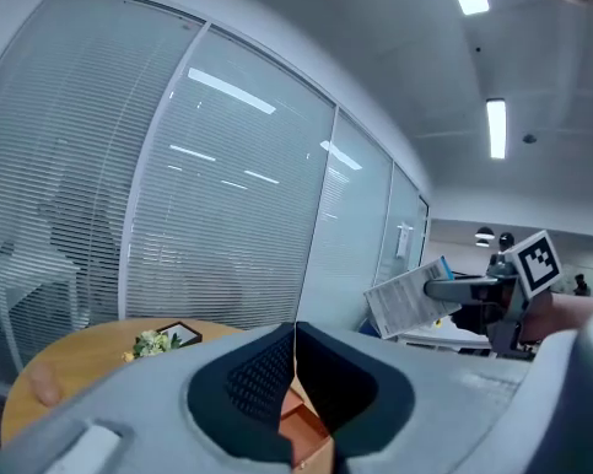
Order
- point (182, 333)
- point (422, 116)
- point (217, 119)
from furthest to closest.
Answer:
point (422, 116), point (217, 119), point (182, 333)

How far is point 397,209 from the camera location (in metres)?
2.213

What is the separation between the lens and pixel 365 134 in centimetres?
163.1

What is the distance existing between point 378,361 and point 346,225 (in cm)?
157.4

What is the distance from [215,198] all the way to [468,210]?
14.210 feet

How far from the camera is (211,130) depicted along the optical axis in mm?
830

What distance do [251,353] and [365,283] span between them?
2.026 metres

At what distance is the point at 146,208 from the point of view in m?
0.708

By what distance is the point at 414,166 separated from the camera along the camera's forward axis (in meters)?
2.506

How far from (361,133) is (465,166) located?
321.6 cm

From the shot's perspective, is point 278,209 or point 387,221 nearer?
point 278,209

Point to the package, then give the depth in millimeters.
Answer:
(405, 300), 239 millimeters

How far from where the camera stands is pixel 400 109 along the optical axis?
2.128 metres

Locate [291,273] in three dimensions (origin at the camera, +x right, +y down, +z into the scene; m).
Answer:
(-0.034, 0.252, 1.271)

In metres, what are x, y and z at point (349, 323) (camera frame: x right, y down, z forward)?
(0.556, 0.920, 1.824)

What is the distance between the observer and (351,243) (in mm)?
1656

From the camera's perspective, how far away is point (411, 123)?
235.5cm
